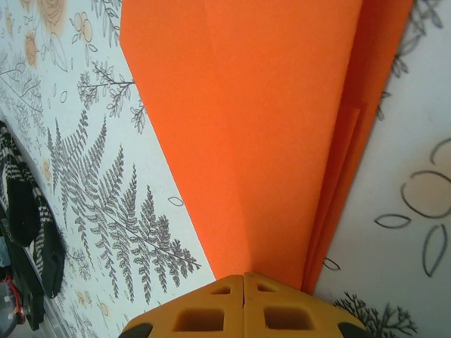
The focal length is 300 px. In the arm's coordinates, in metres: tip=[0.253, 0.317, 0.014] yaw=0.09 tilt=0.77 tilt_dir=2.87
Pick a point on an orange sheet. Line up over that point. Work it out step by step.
Orange sheet: pixel (239, 79)
Where the gripper would land: (249, 286)
Gap right in the image ≈ 0.001 m
Gap up in the image ≈ 0.063 m
Image right, in the arm's axes = (cos(yaw), sin(yaw)) = (cos(0.09), sin(0.09)) = (0.996, 0.090)
Image up, in the arm's axes = (-sin(yaw), cos(yaw)) = (-0.090, 0.996)
Move = gap right × image right + gap up × image up = 0.001 × (0.996, 0.090) + 0.063 × (-0.090, 0.996) = (-0.005, 0.063) m
Goal = tip + move = (0.253, 0.317) + (-0.005, 0.063) = (0.248, 0.380) m
Distance to move = √((-0.005)² + 0.063²) = 0.063 m
Lined up before the move (within 0.02 m)? 0.063 ≥ 0.02, so no
